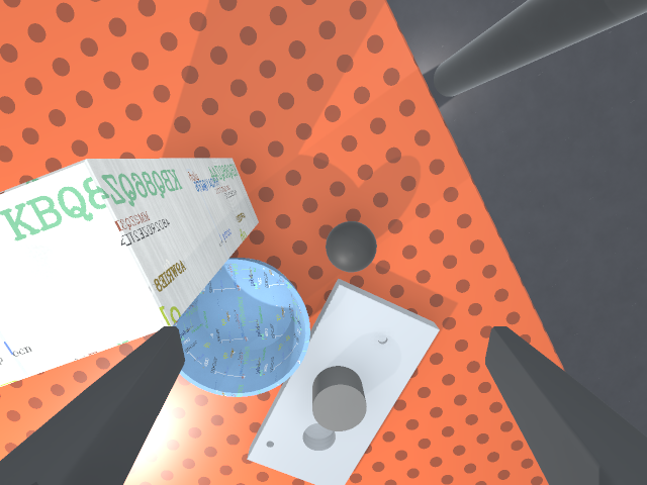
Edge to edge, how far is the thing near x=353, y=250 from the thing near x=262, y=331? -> About 3.6 cm.
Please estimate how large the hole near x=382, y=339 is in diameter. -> About 0.9 cm.
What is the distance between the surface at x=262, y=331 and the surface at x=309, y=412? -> About 9.1 cm.
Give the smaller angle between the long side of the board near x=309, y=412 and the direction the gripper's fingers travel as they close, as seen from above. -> About 63°.
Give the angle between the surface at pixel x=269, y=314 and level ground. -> About 0°.
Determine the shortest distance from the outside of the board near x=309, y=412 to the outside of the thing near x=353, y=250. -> About 1.6 cm.
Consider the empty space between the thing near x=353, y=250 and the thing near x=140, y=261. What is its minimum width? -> About 6.0 cm.
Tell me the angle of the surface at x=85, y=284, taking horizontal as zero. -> About 0°.
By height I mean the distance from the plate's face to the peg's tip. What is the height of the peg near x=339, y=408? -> About 2.8 cm.
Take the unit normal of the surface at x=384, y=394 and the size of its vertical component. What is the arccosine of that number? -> About 0°.
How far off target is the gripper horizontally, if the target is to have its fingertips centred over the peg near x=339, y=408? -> About 15.8 cm.
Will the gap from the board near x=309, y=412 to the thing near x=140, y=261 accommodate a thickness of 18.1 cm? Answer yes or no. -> No.
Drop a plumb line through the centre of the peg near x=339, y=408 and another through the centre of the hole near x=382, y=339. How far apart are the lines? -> About 6.5 cm.
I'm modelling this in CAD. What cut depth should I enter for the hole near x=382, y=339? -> About 0.4 cm.
